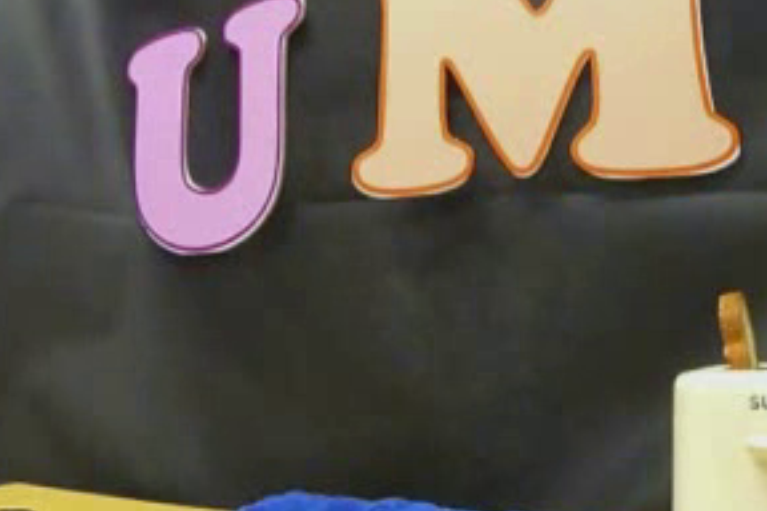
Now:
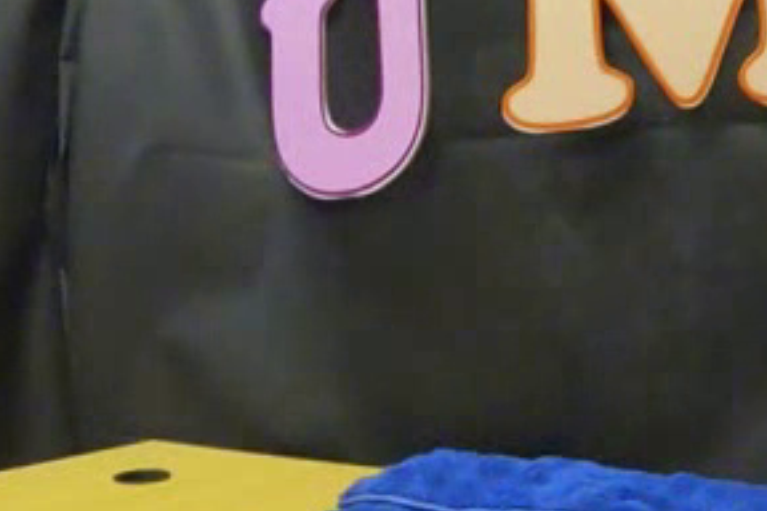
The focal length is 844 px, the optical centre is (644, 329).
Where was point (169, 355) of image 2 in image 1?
[29, 400]
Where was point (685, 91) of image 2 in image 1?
[521, 161]
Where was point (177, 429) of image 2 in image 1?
[36, 473]
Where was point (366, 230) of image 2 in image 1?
[219, 286]
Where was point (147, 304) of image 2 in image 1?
[10, 349]
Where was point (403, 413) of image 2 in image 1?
[250, 461]
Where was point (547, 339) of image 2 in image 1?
[387, 390]
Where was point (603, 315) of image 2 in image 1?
[439, 368]
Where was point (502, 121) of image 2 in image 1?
[349, 185]
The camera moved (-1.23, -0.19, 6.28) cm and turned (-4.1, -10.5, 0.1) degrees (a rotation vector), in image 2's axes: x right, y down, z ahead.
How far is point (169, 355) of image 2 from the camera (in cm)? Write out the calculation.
Match in image 1: (29, 400)
Lens distortion: too large to triangulate
Depth by eye ≈ 100.8 cm
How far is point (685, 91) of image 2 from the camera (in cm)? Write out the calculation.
Match in image 1: (521, 161)
Lens distortion: too large to triangulate
Depth by eye ≈ 75.7 cm
